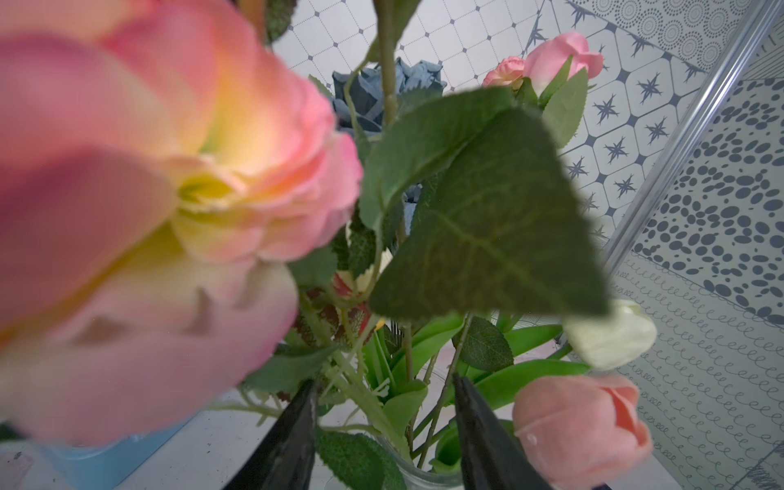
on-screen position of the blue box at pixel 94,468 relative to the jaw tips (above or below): Below
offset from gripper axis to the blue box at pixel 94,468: Left by 24.2 centimeters, down by 17.3 centimeters
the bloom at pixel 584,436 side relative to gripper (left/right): Right
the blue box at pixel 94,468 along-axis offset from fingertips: 5.9 centimeters
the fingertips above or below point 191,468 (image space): Above
